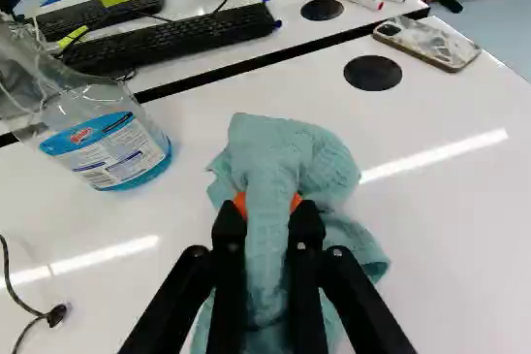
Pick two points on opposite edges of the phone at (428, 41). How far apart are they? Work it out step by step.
Physical size ≈ 16.3 cm
Edges: (383, 21), (472, 61)
Size in the image = √((472 - 383)² + (61 - 21)²) = 98 px
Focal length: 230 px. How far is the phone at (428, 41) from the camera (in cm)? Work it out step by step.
Depth = focal length · physical size / size in the image = 230 · 16.3 / 98 = 38.3 cm
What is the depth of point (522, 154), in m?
0.271
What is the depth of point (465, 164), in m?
0.274
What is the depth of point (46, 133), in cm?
21.1
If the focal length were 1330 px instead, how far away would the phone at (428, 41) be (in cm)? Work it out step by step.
Depth = focal length · physical size / size in the image = 1330 · 16.3 / 98 = 221.2 cm
